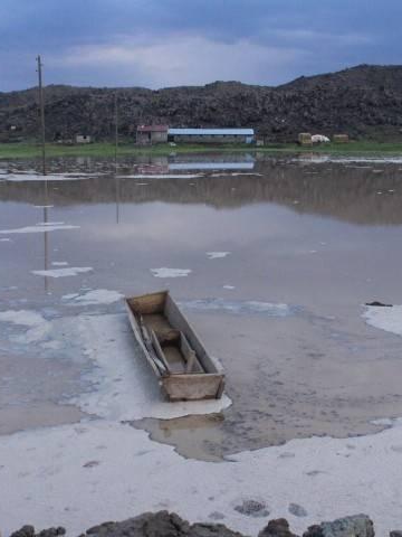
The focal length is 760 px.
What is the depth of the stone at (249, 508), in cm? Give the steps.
Edge pixels: (234, 507), (269, 512)
Physical size ≈ 25.9 cm
Size in pixels = √((269 - 234)² + (512 - 507)²) = 35 px
Depth = focal length × physical size / size in pixels = 760 × 25.9 / 35 = 562.4 cm
